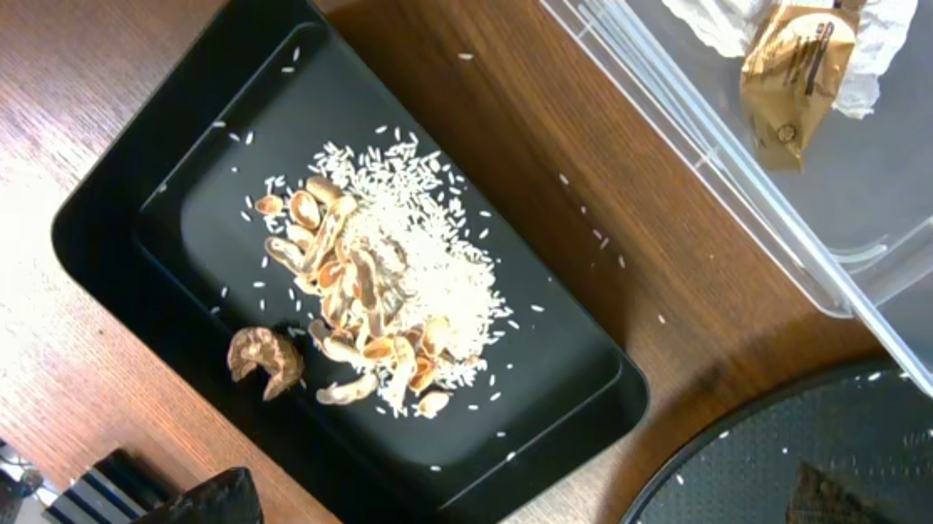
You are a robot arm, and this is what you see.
Lining up the fingers on the gold wrapper at <804, 42> means moving them 11.5 cm right and 7.1 cm up.
The approach depth from the fingertips to the black tray at <156, 243> is about 21.7 cm.
Along the tool axis, the gold wrapper at <804, 42> sits beyond the tool tip by 17.9 cm.
To grasp the black tray at <156, 243>, the jaws have to slide left.
